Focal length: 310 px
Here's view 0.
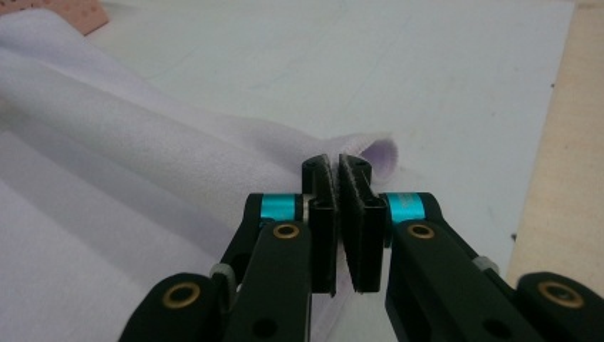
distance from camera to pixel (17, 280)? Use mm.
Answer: 190 mm
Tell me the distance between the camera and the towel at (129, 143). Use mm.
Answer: 177 mm
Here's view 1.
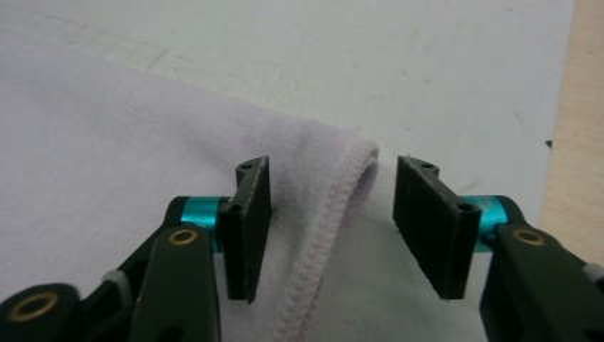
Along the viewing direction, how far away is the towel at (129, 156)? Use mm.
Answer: 130 mm
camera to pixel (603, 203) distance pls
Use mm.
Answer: 124 mm
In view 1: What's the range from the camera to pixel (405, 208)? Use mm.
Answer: 89 mm
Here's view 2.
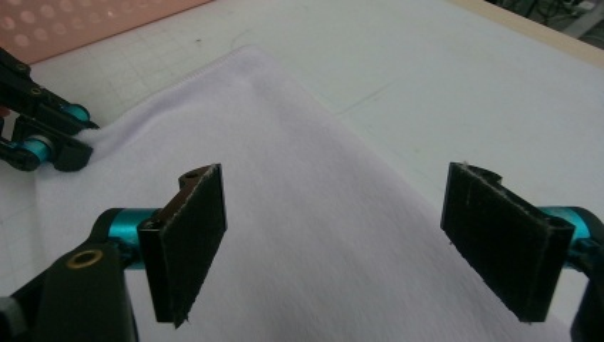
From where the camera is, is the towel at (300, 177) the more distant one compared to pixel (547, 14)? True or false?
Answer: false
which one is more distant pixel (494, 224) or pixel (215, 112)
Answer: pixel (215, 112)
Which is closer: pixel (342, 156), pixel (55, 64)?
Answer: pixel (342, 156)
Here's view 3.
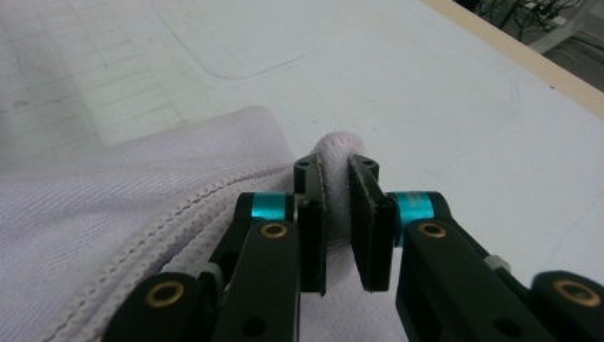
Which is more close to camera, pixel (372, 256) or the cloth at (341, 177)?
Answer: pixel (372, 256)
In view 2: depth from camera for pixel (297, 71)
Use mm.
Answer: 268 mm
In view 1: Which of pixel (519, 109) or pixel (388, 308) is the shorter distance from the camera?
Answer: pixel (388, 308)
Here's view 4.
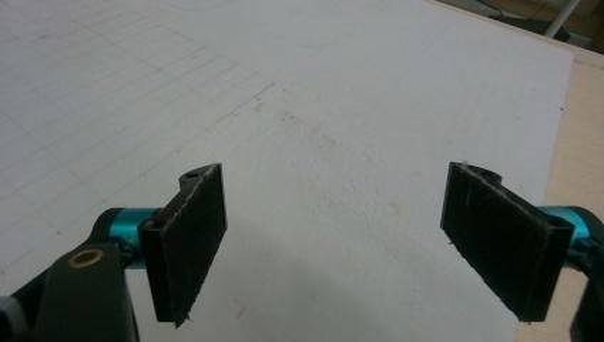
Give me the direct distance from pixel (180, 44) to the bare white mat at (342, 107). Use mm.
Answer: 154 mm
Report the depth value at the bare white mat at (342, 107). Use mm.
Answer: 230 mm
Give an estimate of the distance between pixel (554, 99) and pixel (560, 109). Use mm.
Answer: 13 mm
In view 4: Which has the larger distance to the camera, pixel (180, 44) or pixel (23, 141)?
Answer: pixel (180, 44)
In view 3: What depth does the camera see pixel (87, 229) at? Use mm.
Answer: 126 mm
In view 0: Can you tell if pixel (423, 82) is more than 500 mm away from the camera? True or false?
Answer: false
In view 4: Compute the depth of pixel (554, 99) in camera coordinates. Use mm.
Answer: 264 mm
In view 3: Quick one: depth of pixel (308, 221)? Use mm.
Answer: 77 mm
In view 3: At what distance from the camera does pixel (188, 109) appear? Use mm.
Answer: 203 mm
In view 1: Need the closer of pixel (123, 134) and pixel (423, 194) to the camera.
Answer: pixel (423, 194)
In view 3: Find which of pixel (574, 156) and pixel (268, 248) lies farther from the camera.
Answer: pixel (574, 156)
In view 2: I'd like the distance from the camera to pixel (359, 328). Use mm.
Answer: 150 mm
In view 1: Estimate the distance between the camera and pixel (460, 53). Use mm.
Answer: 152 mm
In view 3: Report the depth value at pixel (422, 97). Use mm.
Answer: 229 mm
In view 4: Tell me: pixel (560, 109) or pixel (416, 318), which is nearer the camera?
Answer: pixel (416, 318)
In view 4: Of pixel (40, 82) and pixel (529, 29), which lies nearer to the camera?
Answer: pixel (40, 82)
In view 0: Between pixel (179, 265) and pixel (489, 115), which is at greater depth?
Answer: pixel (489, 115)
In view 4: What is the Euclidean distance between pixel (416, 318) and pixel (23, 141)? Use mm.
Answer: 237 mm
